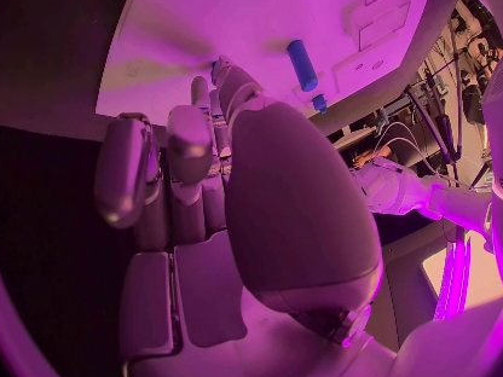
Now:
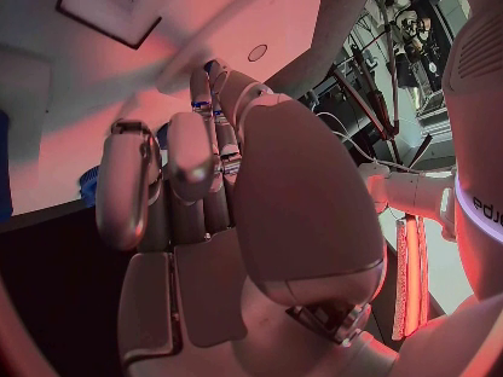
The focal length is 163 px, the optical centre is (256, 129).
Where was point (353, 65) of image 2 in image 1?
[425, 89]
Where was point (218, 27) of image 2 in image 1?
[371, 49]
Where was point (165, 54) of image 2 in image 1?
[347, 55]
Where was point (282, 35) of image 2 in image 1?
[389, 58]
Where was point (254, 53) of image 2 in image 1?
[375, 65]
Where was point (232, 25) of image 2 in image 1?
[376, 50]
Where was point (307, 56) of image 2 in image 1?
[395, 73]
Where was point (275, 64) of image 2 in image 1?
[378, 75]
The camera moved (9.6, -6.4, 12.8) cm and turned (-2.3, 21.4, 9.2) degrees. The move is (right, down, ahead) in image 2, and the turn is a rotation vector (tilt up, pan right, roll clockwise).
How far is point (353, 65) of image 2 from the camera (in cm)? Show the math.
Match in image 1: (425, 89)
Lens distortion: too large to triangulate
Depth ≈ 72.9 cm
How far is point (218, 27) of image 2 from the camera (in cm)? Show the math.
Match in image 1: (371, 49)
Lens distortion: too large to triangulate
Depth ≈ 10.2 cm
